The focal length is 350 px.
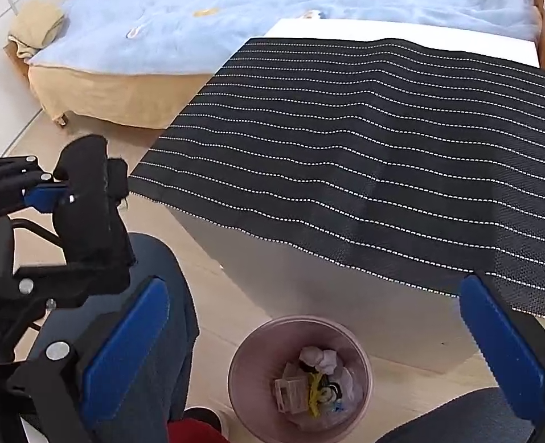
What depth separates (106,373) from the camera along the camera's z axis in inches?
2.92

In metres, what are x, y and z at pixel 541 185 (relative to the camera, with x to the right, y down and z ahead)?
(0.218, -0.023, 0.224)

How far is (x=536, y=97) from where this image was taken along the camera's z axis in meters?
0.273

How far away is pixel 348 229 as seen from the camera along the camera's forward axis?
0.259m

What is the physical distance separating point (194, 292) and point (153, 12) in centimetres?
83.8

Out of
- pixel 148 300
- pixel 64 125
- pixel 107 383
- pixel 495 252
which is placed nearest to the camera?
pixel 107 383

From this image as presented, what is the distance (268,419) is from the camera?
0.527 m

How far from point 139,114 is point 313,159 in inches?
33.73

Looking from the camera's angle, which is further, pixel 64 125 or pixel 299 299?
pixel 64 125

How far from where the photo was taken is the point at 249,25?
2.113 ft

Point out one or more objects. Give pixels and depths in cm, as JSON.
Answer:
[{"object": "bin", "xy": [249, 402], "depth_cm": 52.0}]

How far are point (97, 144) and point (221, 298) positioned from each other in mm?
691

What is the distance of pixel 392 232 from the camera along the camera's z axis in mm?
248

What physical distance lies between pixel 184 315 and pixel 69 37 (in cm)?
127.6

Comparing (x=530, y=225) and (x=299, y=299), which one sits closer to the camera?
(x=530, y=225)

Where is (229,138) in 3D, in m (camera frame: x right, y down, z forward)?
(-0.046, -0.085, 0.356)

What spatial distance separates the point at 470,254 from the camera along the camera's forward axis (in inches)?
8.57

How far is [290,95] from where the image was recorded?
1.211 ft
